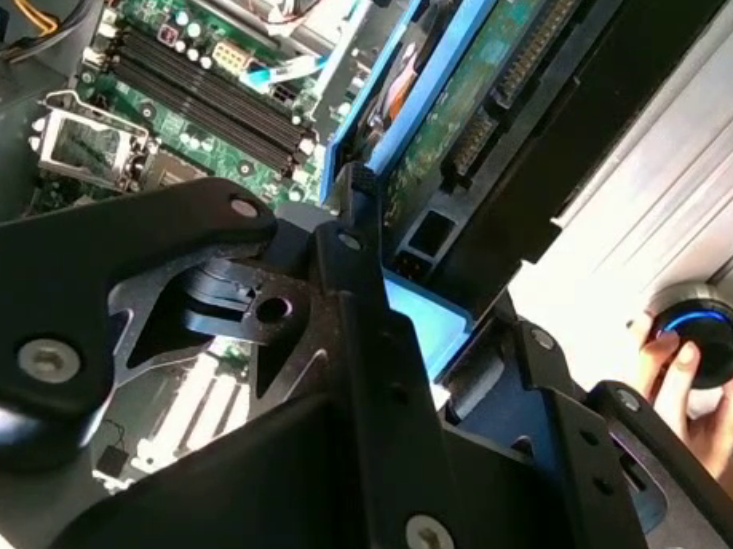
Note to self: check how much farther the surface at (636, 174) is from the camera than the surface at (473, 468). (Unit: centimetres) Tell me briefly. Answer: Looks like 34.2cm.
At what distance from the camera does the disk at (499, 72) appear (centimetres)? Tell me briefly. Answer: The depth is 11.5cm.
Of the surface at (21, 144) and the surface at (639, 457), which lies nearer to the camera? Tell me briefly. Answer: The surface at (639, 457), it seems.
How far does the camera sit from the surface at (213, 214) (centimetres)? Tell me briefly. Answer: 10.5cm from the camera.
What is the true 3D distance from the surface at (21, 144) to the disk at (499, 72) (centimetres)? Tell me briefly. Answer: I'd say 39.0cm.
Need to know if the surface at (372, 457) is further from the camera than the surface at (721, 179). Return a boolean. Answer: False
